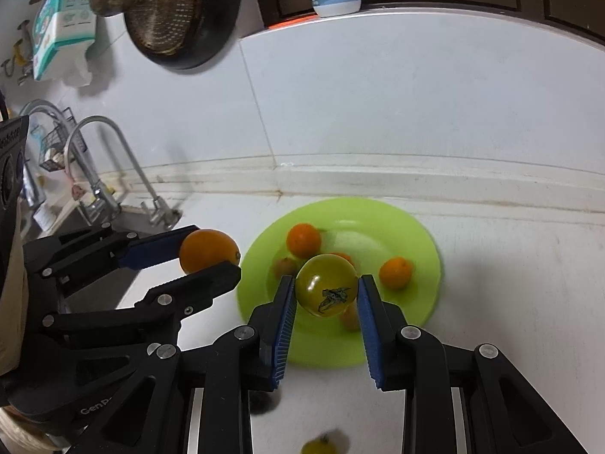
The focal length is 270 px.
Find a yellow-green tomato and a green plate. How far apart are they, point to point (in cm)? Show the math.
Yellow-green tomato: pixel (326, 283), depth ≈ 11.0 cm
Green plate: pixel (371, 231), depth ≈ 31.2 cm
Difference in the image plane ≈ 5.4 cm
Depth difference = 31.2 − 11.0 = 20.2 cm
Total distance = √(difference in the image plane² + depth difference²) = √(5.4² + 20.2²) = 20.9 cm
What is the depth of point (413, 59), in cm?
24.4
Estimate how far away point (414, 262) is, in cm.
26.1
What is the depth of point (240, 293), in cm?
26.2
